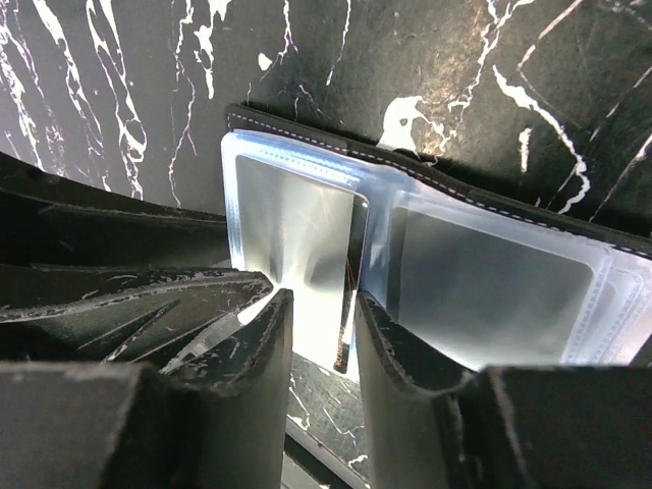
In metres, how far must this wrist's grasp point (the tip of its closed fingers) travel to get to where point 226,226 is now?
0.052

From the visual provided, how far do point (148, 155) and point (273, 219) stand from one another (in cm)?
10.3

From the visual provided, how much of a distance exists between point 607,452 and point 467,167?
0.092 m

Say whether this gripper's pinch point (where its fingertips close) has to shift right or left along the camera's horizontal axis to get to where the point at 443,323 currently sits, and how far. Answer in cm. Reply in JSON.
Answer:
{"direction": "right", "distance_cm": 3.9}

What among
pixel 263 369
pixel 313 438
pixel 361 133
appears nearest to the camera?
pixel 263 369

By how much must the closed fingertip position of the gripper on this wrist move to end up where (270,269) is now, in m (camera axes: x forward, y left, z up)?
(0.017, 0.023, 0.011)

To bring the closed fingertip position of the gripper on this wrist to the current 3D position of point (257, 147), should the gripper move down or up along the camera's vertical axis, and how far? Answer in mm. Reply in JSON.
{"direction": "up", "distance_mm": 54}

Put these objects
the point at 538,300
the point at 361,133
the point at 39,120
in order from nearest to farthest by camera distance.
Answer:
the point at 538,300 → the point at 361,133 → the point at 39,120

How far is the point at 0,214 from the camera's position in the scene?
128 mm

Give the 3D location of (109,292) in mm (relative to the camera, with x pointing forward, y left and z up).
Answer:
(123, 69, -14)

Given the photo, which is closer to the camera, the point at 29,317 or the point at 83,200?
the point at 29,317

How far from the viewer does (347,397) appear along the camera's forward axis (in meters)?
0.196

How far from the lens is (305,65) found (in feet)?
0.422

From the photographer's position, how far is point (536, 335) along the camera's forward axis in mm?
112

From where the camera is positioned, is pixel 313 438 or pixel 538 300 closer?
pixel 538 300

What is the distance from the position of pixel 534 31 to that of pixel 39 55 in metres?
0.272

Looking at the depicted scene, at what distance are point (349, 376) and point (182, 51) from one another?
15.1cm

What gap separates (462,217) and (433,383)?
0.077 meters

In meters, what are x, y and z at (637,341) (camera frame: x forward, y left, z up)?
(0.098, -0.076, -0.023)

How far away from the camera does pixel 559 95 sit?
0.300ft

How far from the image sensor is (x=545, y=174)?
10.0cm

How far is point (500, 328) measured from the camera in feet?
0.389

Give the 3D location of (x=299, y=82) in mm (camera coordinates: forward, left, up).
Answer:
(133, 10, 56)

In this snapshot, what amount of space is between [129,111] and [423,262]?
0.559ft

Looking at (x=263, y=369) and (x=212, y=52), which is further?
(x=212, y=52)

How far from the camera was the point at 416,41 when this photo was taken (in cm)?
10.5

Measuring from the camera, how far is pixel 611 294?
96 mm
